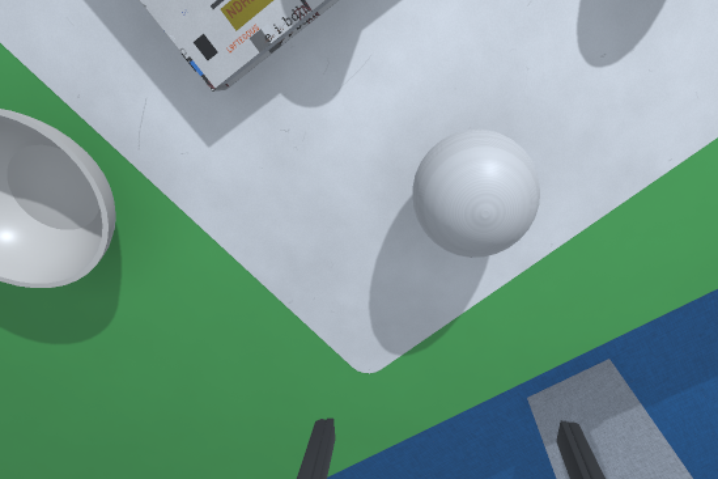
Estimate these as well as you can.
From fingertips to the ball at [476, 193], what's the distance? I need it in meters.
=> The ball at [476, 193] is located 0.108 metres from the end effector's fingertips.
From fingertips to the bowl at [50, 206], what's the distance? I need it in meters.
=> The bowl at [50, 206] is located 0.273 metres from the end effector's fingertips.
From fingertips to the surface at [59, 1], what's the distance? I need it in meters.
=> The surface at [59, 1] is located 0.277 metres from the end effector's fingertips.
